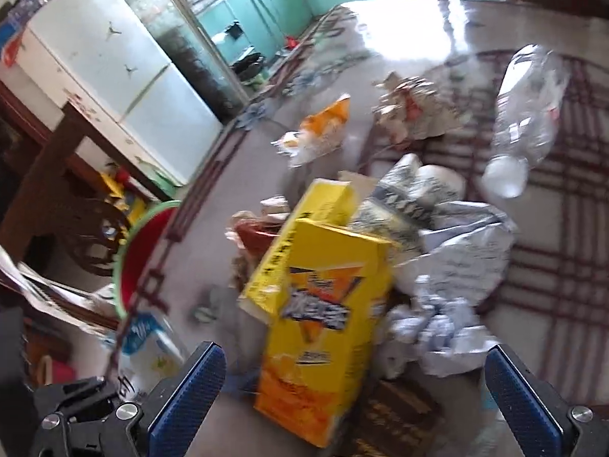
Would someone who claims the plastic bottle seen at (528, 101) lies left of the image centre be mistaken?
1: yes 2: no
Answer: 1
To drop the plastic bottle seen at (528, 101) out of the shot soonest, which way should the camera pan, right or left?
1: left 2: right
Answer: 1
